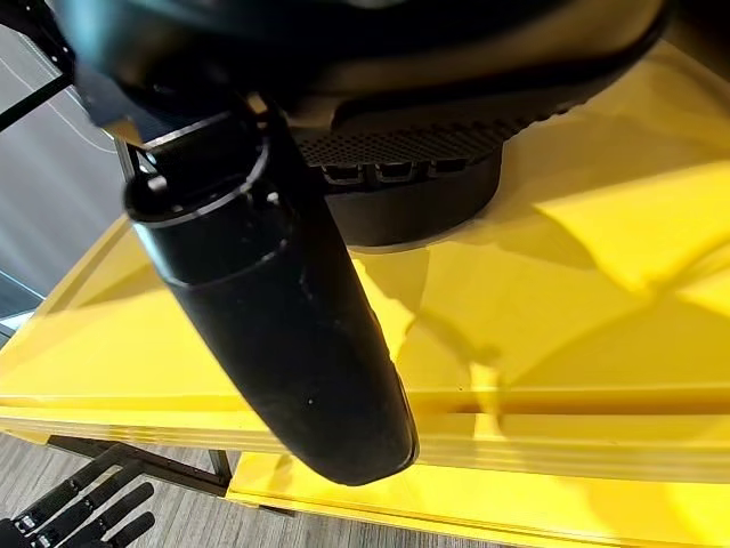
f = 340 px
Query: What is the true 3D distance from pixel (658, 54) to pixel (524, 340)? Roughly is fine. Don't use digits.
Result: nineteen centimetres
Query: Pixel (364, 389) — depth? Roughly is fine. Don't use digits.
Result: seven centimetres
Query: Pixel (553, 288) vs pixel (565, 453): how much deeper into the scene is the first? Roughly is fine. Don't use digits.
Result: three centimetres
Query: Depth estimate for pixel (524, 340), please. Roughly is fine. Don't use digits.
Result: twelve centimetres
Query: i need the depth for pixel (658, 54)
Roughly is fine. Don't use digits.
Result: eighteen centimetres
Query: Give me the depth of pixel (597, 308). Roughly is fine. Don't use digits.
Result: twelve centimetres
